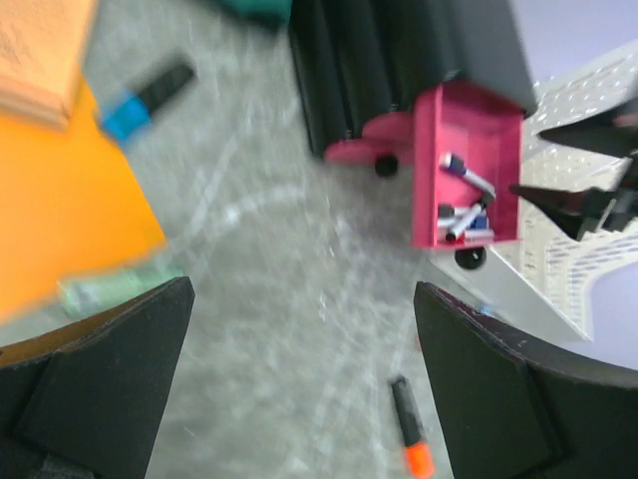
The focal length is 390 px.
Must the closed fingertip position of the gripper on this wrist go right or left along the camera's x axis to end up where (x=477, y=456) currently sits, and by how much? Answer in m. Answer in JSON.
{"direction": "right", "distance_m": 0.043}

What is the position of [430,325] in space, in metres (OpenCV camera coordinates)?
(0.037, 0.027, 0.128)

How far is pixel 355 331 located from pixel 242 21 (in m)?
0.352

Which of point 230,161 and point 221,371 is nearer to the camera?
point 221,371

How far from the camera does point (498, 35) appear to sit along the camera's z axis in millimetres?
370

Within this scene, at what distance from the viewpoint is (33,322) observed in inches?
9.75

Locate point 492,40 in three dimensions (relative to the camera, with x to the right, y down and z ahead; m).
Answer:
(0.162, -0.186, 0.358)

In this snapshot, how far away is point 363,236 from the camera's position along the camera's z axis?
463 millimetres

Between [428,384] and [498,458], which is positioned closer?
[498,458]

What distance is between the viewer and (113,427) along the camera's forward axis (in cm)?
9.4

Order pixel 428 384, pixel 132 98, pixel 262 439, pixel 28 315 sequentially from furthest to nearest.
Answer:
pixel 428 384, pixel 262 439, pixel 132 98, pixel 28 315

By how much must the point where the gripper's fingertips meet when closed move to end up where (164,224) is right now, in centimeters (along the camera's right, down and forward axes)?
(-11.8, -3.2, 16.6)

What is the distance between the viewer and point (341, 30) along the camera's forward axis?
0.384m

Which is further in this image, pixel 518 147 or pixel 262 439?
pixel 518 147

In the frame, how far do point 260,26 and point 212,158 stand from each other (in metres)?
0.178

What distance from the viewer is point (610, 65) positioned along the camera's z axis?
0.476 m

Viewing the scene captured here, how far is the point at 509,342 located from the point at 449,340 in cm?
2.4

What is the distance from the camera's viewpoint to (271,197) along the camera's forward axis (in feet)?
1.276

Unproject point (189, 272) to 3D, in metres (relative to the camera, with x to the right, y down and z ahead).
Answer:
(-0.105, 0.025, 0.320)

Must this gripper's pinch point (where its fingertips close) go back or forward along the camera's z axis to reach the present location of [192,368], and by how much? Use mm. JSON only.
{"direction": "forward", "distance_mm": 157}

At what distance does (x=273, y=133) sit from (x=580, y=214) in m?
0.285

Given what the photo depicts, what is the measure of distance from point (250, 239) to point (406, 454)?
29.8cm

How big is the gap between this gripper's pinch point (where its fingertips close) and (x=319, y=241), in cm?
26.8

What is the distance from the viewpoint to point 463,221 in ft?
1.235

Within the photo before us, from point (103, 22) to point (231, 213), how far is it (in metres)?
0.185

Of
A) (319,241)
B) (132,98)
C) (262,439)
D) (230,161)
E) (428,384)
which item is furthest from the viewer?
(428,384)

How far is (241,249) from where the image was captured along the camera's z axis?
355 millimetres
